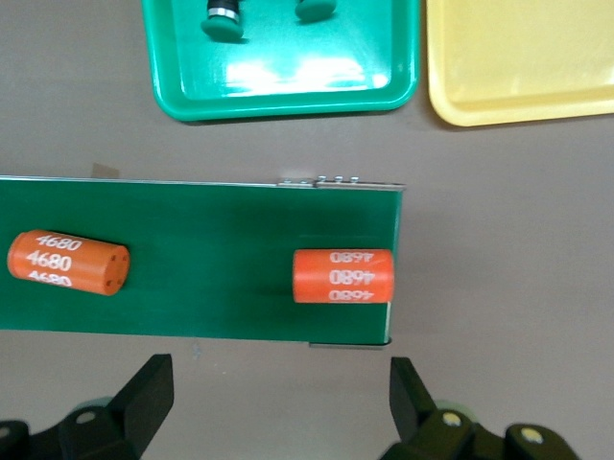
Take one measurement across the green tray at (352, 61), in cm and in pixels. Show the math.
Physical size ≈ 25.2 cm
Edges: (150, 60), (418, 60)
Apparent size = 418 − 150 = 268 px
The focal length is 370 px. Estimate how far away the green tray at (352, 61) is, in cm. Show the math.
Distance = focal length × physical size / apparent size = 370 × 25.2 / 268 = 34.8 cm
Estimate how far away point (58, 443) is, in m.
0.098
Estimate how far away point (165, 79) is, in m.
0.354
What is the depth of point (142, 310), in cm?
35.3
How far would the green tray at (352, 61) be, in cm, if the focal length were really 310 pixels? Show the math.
Distance = focal length × physical size / apparent size = 310 × 25.2 / 268 = 29.1 cm
